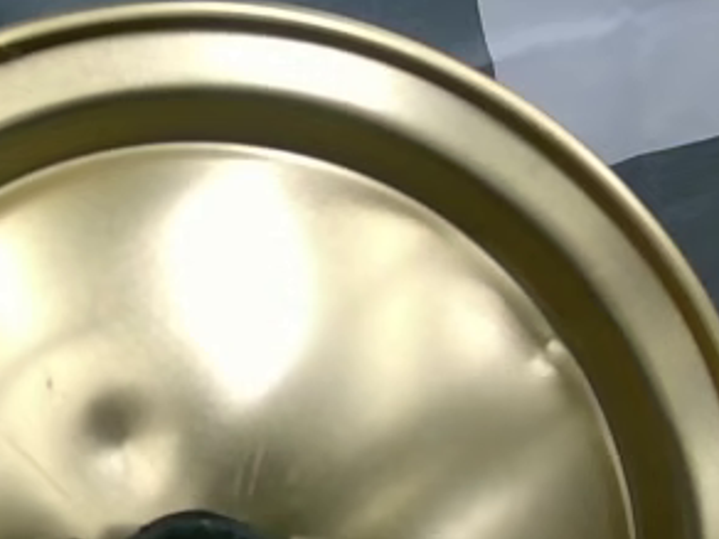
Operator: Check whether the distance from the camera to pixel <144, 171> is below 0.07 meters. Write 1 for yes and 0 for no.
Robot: 0
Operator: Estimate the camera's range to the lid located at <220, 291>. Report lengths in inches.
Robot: 6 inches
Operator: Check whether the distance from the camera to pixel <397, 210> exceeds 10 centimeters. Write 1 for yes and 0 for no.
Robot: 1
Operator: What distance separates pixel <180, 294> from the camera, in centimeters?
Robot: 15 centimeters
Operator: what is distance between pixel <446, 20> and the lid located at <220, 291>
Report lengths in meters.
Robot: 0.42 meters
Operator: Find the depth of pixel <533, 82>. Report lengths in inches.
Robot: 22 inches
